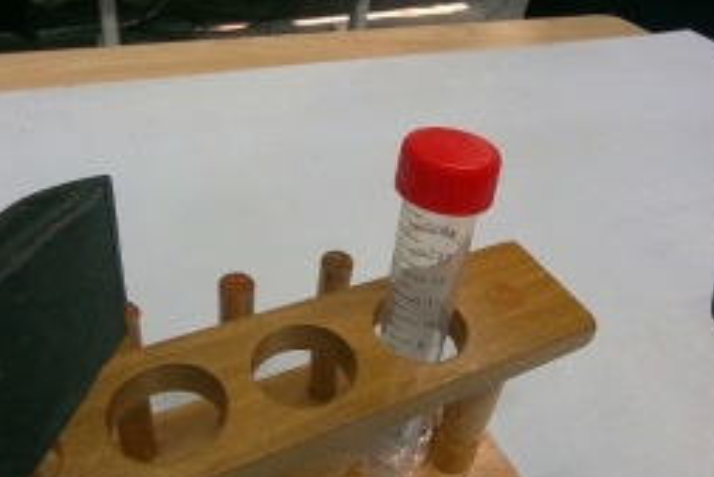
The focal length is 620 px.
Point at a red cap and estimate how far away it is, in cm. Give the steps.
Pixel: (450, 162)
Edge pixels: (398, 161), (495, 181)
Apparent size = √((495 - 398)² + (181 - 161)²) = 99 px
Real size ≈ 2.0 cm
Distance = focal length × real size / apparent size = 620 × 2.0 / 99 = 12.5 cm
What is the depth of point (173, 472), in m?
0.110
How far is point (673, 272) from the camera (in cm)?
31.3
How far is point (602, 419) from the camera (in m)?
0.233
